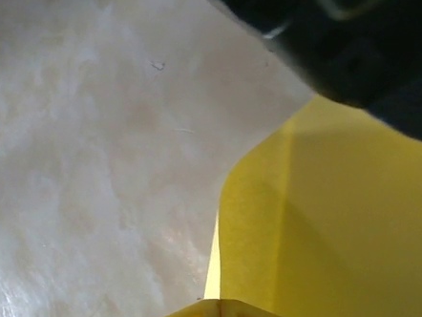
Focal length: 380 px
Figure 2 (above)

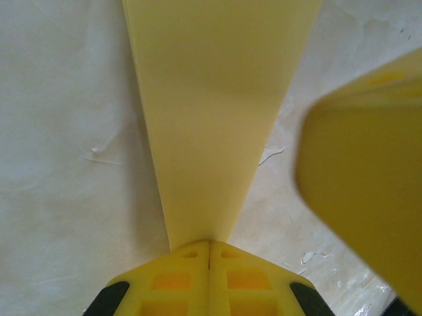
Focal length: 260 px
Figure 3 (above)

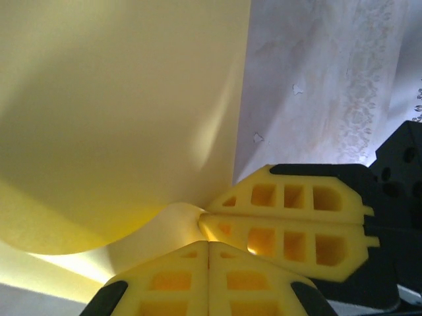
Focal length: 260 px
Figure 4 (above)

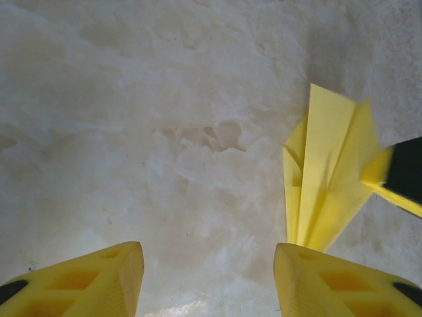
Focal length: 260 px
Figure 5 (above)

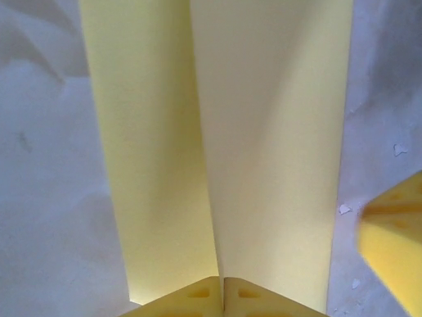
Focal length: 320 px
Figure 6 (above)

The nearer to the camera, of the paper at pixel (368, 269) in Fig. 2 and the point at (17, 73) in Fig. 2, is the paper at pixel (368, 269) in Fig. 2.
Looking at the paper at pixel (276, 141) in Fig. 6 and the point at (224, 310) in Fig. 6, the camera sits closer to the point at (224, 310) in Fig. 6.
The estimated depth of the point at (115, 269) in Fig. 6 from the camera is 9 cm.
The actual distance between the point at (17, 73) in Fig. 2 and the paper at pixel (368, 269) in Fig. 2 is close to 19 cm.
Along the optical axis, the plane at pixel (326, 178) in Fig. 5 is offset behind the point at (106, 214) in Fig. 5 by 11 cm.
